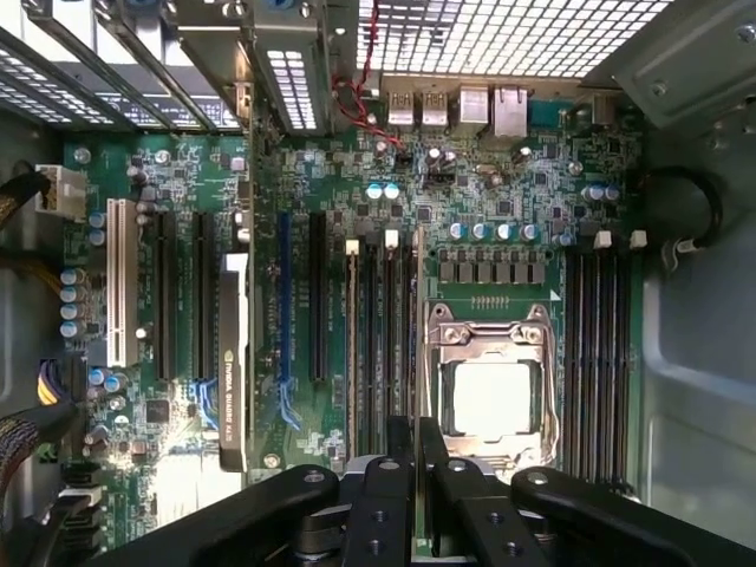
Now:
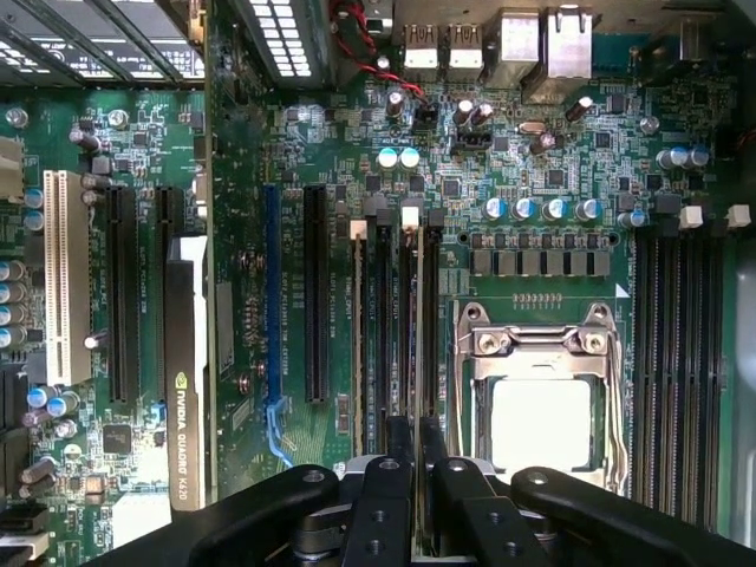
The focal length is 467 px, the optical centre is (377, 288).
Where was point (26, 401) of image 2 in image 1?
[88, 379]
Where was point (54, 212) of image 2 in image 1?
[115, 231]
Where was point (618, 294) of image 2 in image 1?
[552, 298]
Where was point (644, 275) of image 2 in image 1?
[572, 283]
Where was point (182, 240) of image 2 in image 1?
[228, 256]
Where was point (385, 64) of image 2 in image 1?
[373, 119]
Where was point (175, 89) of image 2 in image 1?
[207, 134]
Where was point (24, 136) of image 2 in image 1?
[87, 170]
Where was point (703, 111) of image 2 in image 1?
[616, 158]
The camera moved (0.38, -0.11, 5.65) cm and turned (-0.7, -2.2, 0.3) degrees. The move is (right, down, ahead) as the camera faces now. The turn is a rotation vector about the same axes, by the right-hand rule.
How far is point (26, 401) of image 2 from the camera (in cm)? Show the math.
In image 1: (88, 379)
Lens distortion: small
Without the rotation = (88, 379) rotated by (0.7, 2.2, -0.3) degrees = (113, 373)
Disparity in x = 113 - 26 = 87 px
Pixels from centre = 113 - 377 = -264 px
Depth = (focal length × move right - pixels from centre × move ahead) / disparity = (467 × 0.38 - (-264) × 5.65) / 87 = (177.46 - (-1491.6)) / 87 = 1669.06 / 87 = 19.2 cm
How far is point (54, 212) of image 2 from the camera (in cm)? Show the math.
In image 1: (115, 231)
Lens distortion: small
Without the rotation = (115, 231) rotated by (0.7, 2.2, -0.3) degrees = (137, 228)
Disparity in x = 137 - 54 = 83 px
Pixels from centre = 137 - 377 = -240 px
Depth = (focal length × move right - pixels from centre × move ahead) / disparity = (467 × 0.38 - (-240) × 5.65) / 83 = (177.46 - (-1356)) / 83 = 1533.46 / 83 = 18.5 cm
